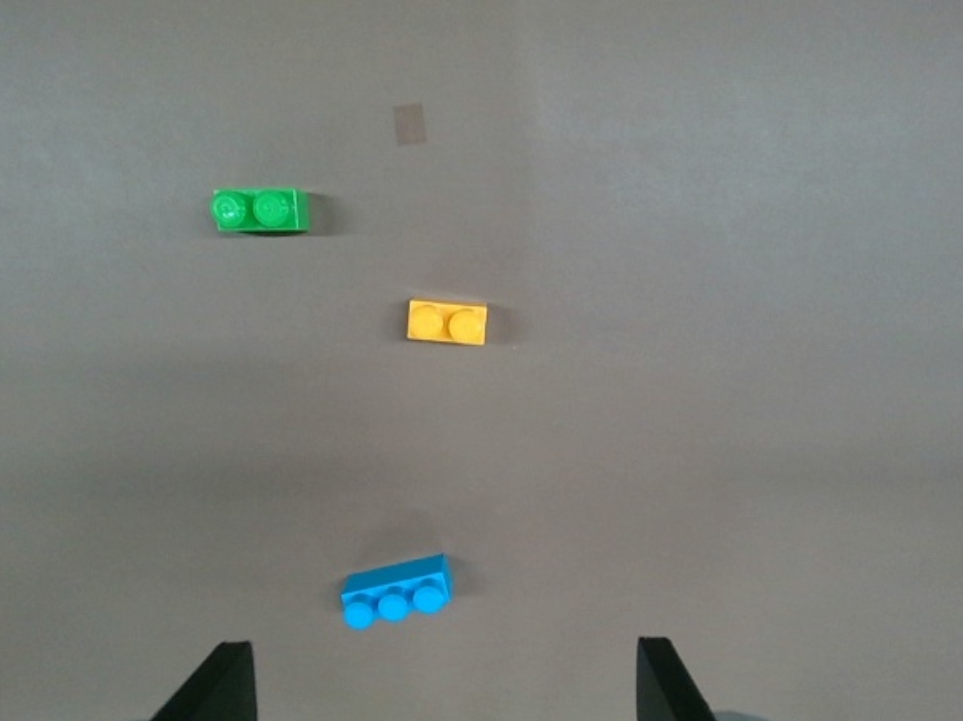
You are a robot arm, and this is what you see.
> Do you know how wide the green brick is?
Approx. 3.2 centimeters.
> If you measured the block at (x=387, y=591) with a tape, what would you get along its longest side?
Approx. 9.8 centimeters.
> I'm trying to tell which is farther from the camera, the block at (x=387, y=591) or the green brick.
The block.
> Measure longest side of the green brick.
Approx. 7.1 centimeters.
